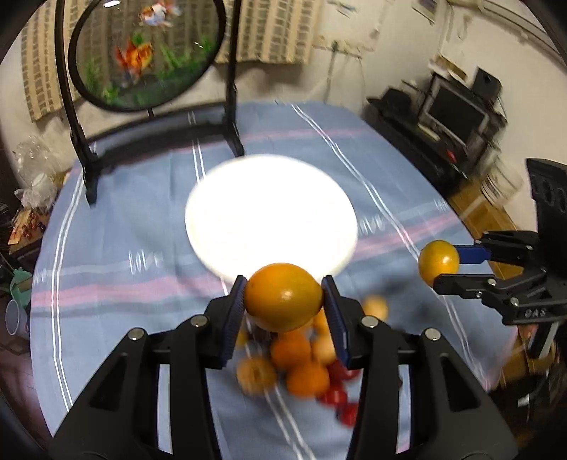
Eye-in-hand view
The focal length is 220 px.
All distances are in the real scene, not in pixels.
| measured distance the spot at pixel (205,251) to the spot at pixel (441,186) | 1151 millimeters. |
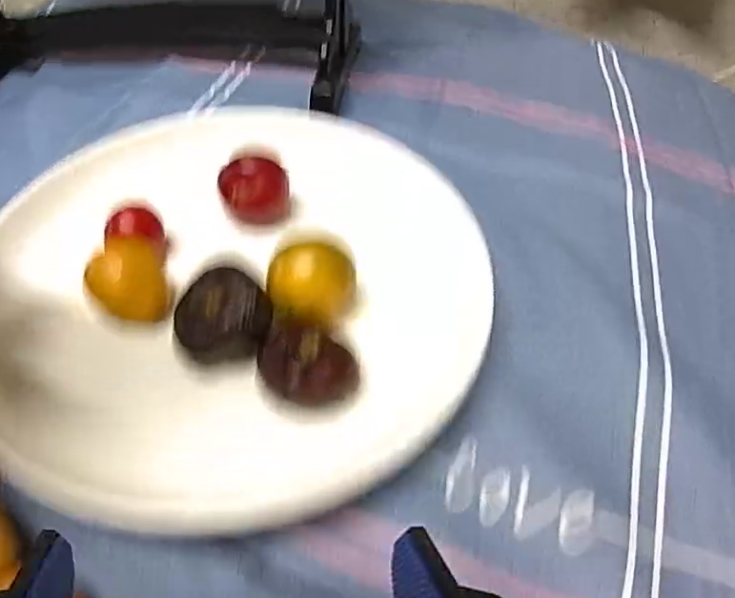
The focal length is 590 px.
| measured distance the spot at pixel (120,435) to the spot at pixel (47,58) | 449 millimeters. |
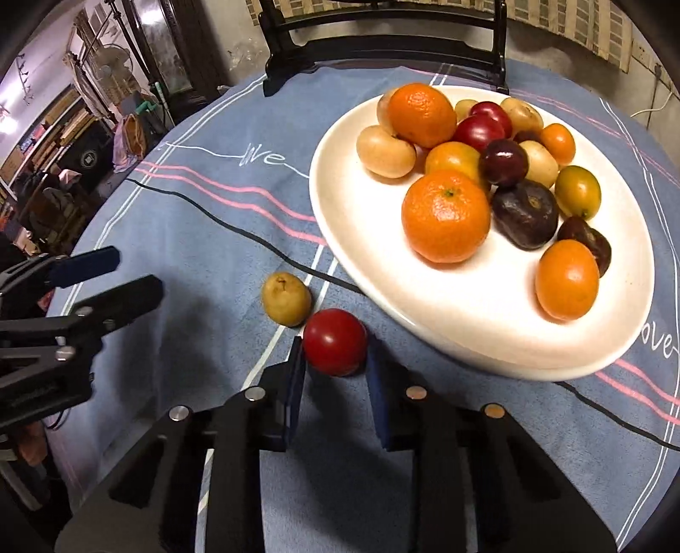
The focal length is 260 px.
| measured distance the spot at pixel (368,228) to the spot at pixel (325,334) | 70 millimeters. |
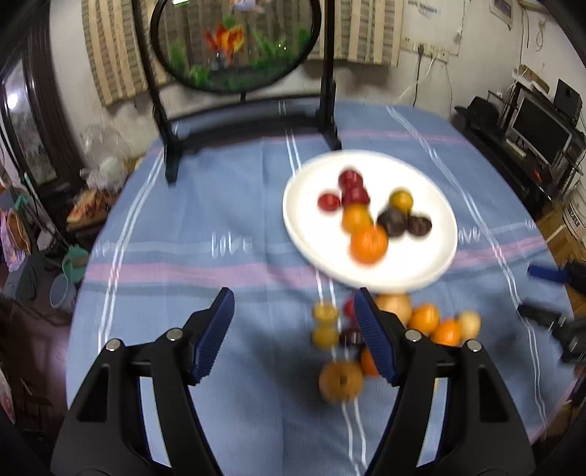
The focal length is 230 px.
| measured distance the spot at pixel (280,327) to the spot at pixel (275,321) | 9 millimeters. |
